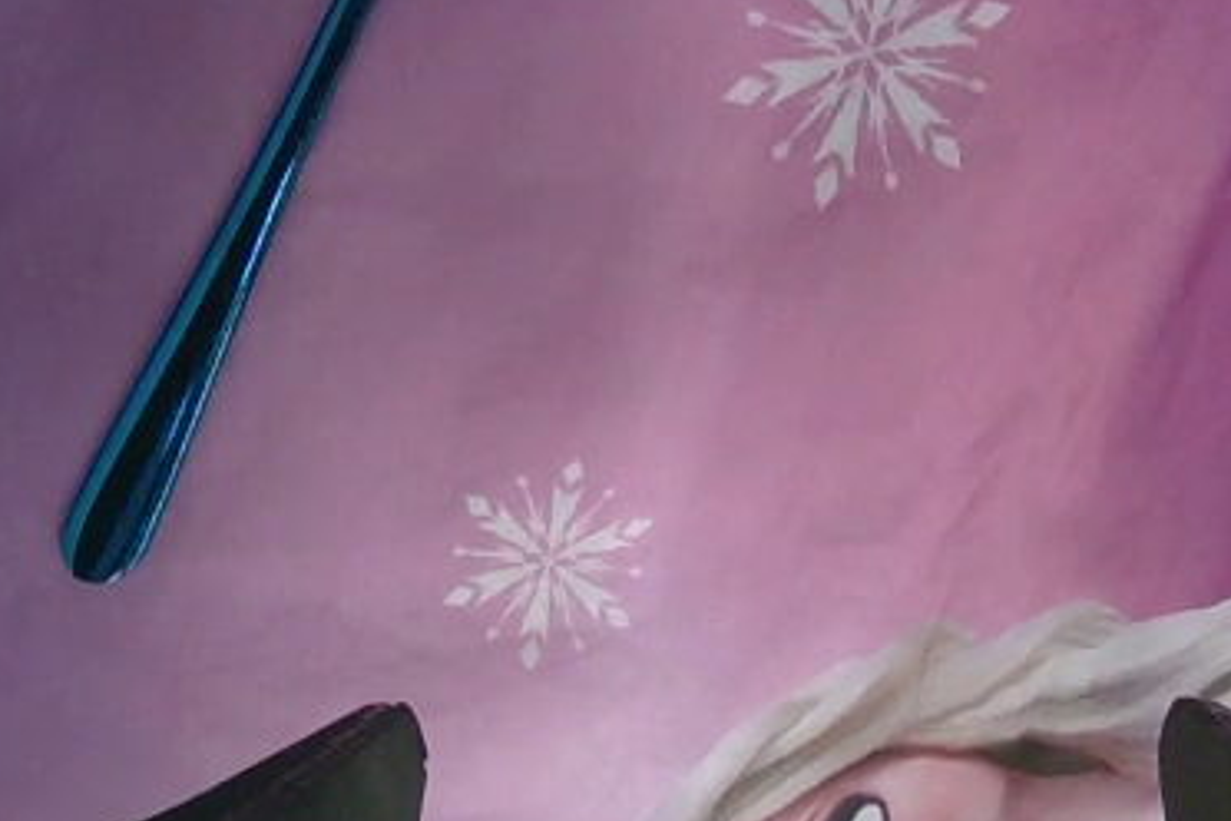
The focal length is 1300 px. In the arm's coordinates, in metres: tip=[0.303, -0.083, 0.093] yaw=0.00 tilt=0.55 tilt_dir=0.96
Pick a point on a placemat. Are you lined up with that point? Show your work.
Placemat: at (1093, 206)
Spot straight below the gripper: (639, 507)
Offset right in the image ~ 0.077 m
Offset up in the image ~ 0.045 m
Image right, in the arm's axes = (cos(yaw), sin(yaw)) = (cos(0.00), sin(0.00)) = (1.000, 0.000)
Image up, in the arm's axes = (-sin(yaw), cos(yaw)) = (0.000, 1.000)
Move = offset right * image right + offset up * image up = 0.077 * (1.000, 0.000) + 0.045 * (0.000, 1.000) = (0.077, 0.045) m
Goal = tip + move = (0.303, -0.083) + (0.077, 0.045) = (0.380, -0.038) m
Length of the move = sqrt(0.077**2 + 0.045**2) = 0.089 m
Lined up (within 0.02 m)? 0.089 >= 0.02, so no
